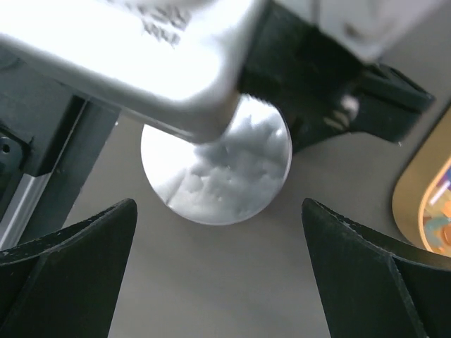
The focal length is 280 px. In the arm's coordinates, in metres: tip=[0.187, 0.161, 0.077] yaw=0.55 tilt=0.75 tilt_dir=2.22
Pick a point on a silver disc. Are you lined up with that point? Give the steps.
Silver disc: at (220, 182)
Spot straight below the gripper: (219, 207)
Error right in the picture ≈ 0.000 m
Error up in the picture ≈ 0.014 m
Picture right, in the arm's axes = (cos(yaw), sin(yaw)) = (cos(0.55), sin(0.55)) = (0.853, 0.523)
Picture up, in the arm's axes = (-sin(yaw), cos(yaw)) = (-0.523, 0.853)
Move = error right · picture right + error up · picture up = 0.000 · (0.853, 0.523) + 0.014 · (-0.523, 0.853) = (-0.007, 0.012) m
Goal = tip + move = (0.187, 0.161) + (-0.007, 0.012) = (0.180, 0.173) m
Length of the move = √((-0.007)² + 0.012²) = 0.014 m
Lined up (within 0.02 m)? 0.014 < 0.02, so yes
